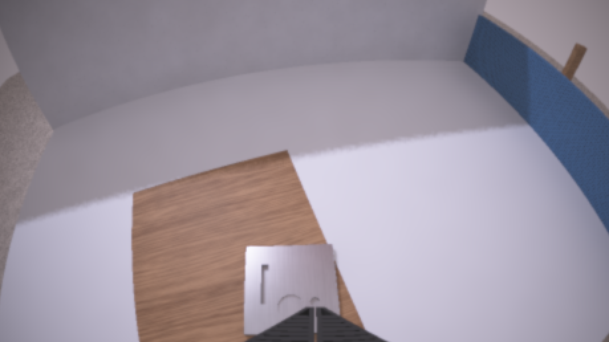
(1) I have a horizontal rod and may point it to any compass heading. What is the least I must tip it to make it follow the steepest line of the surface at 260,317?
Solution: 0 deg
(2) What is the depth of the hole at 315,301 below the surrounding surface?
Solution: 0.6 cm
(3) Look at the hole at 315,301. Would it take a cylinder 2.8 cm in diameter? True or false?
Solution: False
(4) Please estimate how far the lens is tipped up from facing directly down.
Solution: 41 deg
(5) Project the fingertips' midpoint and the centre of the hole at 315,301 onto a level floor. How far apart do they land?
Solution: 8.0 cm
